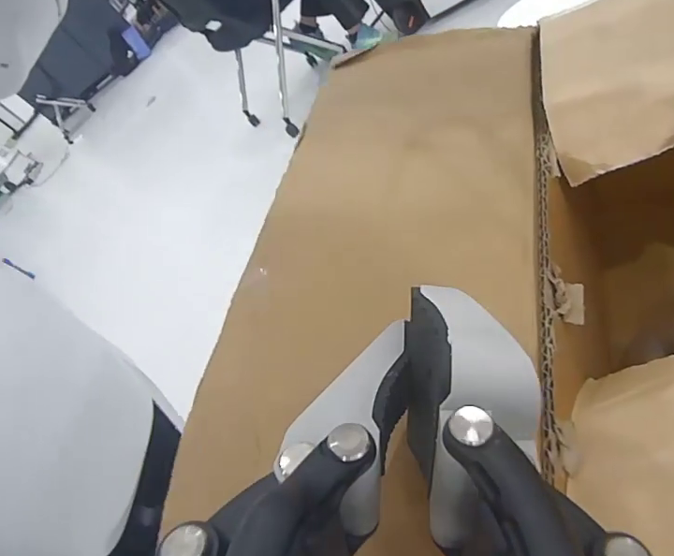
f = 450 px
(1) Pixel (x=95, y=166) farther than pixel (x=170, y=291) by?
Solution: 5.3 ft
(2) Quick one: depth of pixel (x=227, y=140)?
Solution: 8.7 ft
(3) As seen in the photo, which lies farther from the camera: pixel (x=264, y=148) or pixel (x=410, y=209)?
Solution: pixel (x=264, y=148)
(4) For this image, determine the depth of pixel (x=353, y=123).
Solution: 0.8 ft
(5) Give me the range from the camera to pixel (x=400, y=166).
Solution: 0.7 ft
